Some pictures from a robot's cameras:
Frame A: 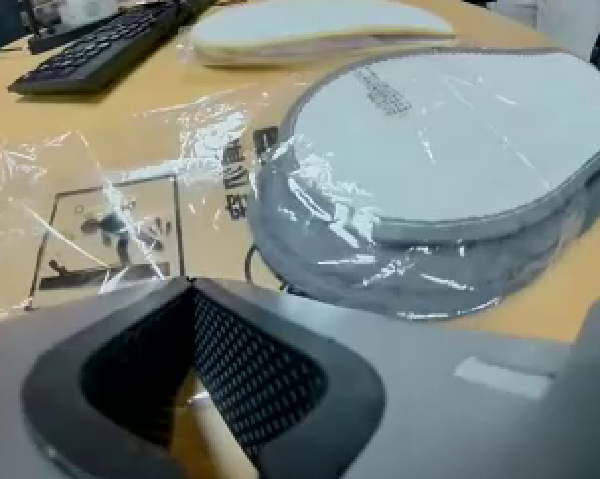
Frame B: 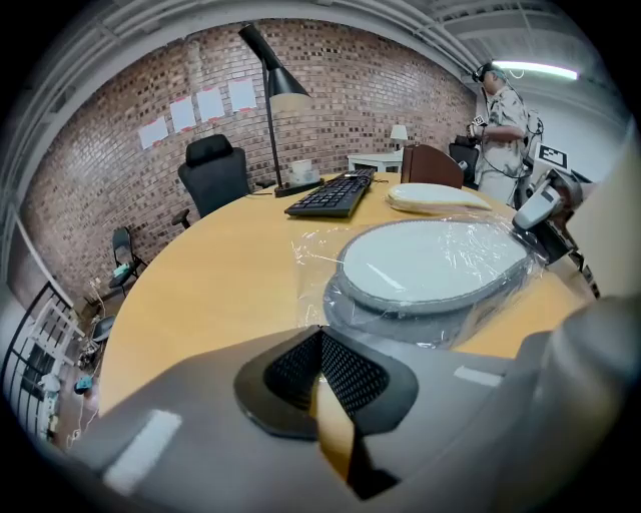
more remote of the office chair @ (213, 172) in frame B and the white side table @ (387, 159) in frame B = The white side table
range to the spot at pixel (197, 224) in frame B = 15.1 in
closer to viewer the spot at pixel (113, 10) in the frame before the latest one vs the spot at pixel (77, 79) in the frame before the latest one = The spot at pixel (77, 79) in the frame before the latest one
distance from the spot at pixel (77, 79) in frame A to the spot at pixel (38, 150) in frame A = 2.9 in
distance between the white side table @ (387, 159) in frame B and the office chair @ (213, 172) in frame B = 55.6 in
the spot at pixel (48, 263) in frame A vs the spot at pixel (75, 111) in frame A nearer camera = The spot at pixel (48, 263) in frame A
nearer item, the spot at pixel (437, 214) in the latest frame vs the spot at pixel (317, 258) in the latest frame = The spot at pixel (317, 258) in the latest frame
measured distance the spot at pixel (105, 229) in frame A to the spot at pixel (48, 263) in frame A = 1.3 in
